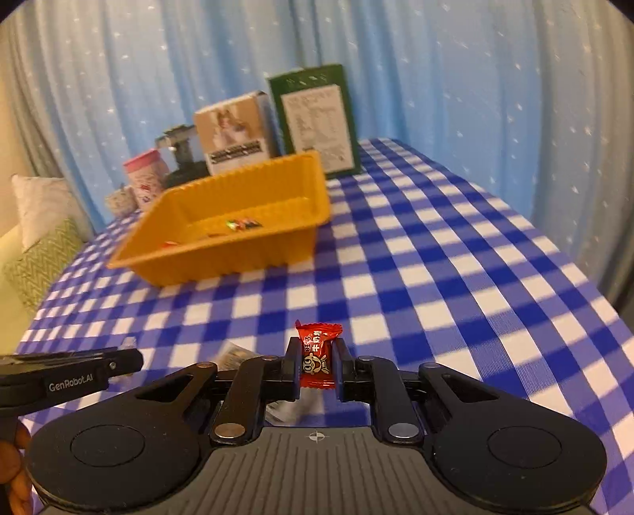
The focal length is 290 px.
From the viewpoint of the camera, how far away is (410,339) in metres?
0.218

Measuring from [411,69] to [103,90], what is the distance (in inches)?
41.18

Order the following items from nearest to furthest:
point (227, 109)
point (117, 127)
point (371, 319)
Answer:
1. point (371, 319)
2. point (227, 109)
3. point (117, 127)

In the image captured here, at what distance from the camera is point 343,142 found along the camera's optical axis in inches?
18.48

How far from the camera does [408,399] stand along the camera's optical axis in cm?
6.9

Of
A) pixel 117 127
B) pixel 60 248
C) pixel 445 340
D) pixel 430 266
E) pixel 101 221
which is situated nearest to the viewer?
pixel 445 340

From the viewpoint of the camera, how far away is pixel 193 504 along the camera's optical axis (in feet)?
0.115

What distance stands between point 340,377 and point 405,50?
2.657ft

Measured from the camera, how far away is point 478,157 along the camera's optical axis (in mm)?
711

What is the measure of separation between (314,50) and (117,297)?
0.731 m

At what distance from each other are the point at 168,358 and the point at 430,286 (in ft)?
0.827

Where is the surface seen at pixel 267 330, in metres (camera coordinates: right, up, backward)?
(-0.042, -0.049, -0.257)

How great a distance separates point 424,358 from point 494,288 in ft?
0.333

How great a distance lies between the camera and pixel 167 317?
0.296 meters

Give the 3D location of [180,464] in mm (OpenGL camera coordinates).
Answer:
(-26, -36, -43)

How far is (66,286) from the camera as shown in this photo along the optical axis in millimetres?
419

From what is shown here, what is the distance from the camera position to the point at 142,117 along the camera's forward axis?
0.800 m

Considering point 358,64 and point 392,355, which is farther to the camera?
point 358,64

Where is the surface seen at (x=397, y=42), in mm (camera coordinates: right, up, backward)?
(210, 595, -570)

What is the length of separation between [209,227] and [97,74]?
3.133ft

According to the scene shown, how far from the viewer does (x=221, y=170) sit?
0.562 m

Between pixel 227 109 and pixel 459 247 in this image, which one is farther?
pixel 227 109
